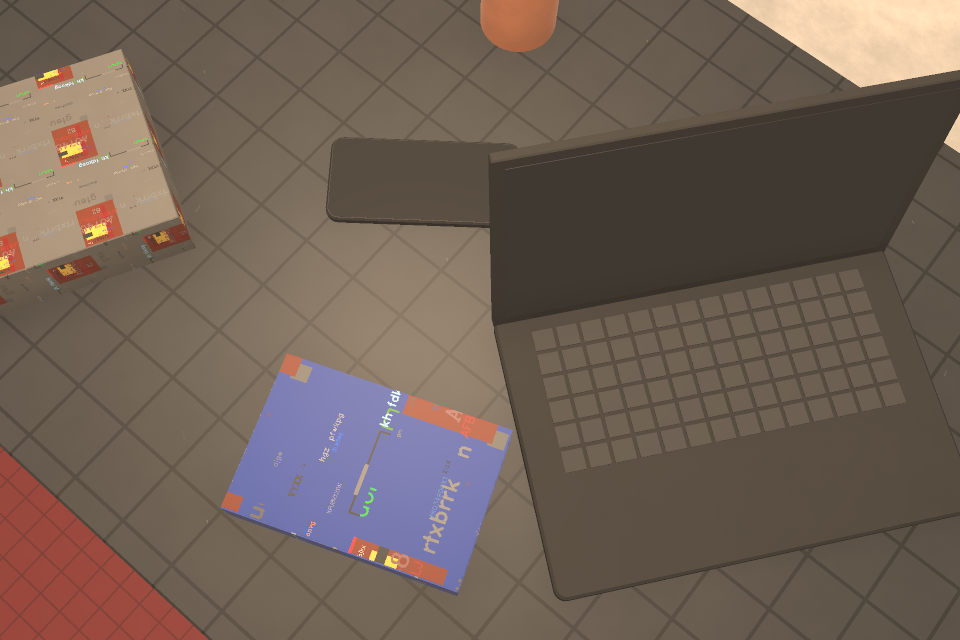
Check whether the distance from the camera to the laptop @ 720,334 exceeds 40 cm. True or false? Answer: True
Check whether the distance from the camera to the surface at 690,375 exceeds 180 cm. True or false? Answer: False
Check whether the distance from the camera to the phone @ 410,182 exceeds 40 cm. True or false? Answer: True
